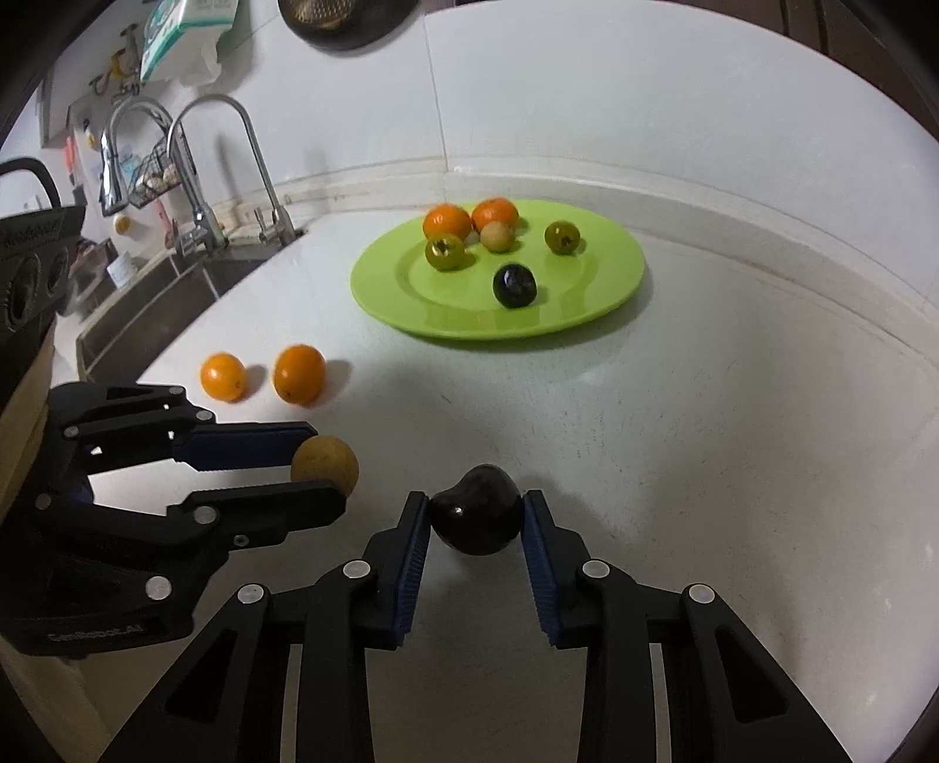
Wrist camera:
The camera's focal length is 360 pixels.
Q1. Is the dark fruit at (x=477, y=517) skinnier than 1 cm? (Y/N)
A1. N

Q2. Okay, so there's the plate at (x=396, y=284). Is the pale round fruit at (x=321, y=456) closer to the camera than that, or farther?
A2. closer

Q3. If the plate at (x=396, y=284) were pushed to the dark fruit at (x=477, y=517), would it move closer to the viewer or farther from the viewer?
A3. closer

